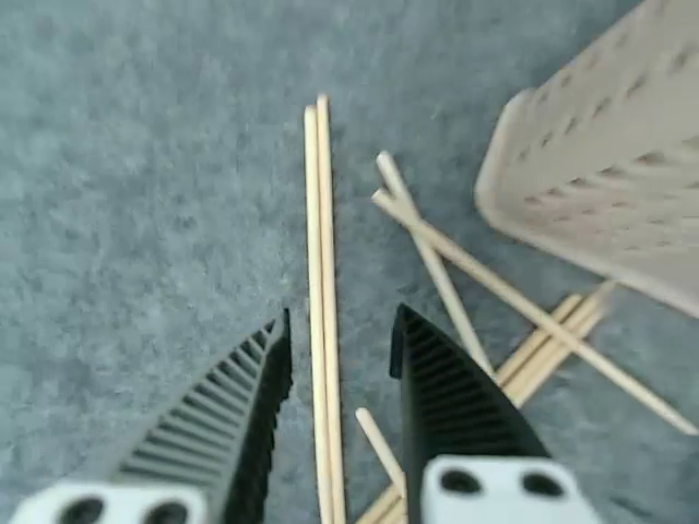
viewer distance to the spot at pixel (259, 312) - 22 cm.
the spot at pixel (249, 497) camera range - 9 cm.
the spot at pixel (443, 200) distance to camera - 24 cm.
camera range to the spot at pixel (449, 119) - 24 cm.
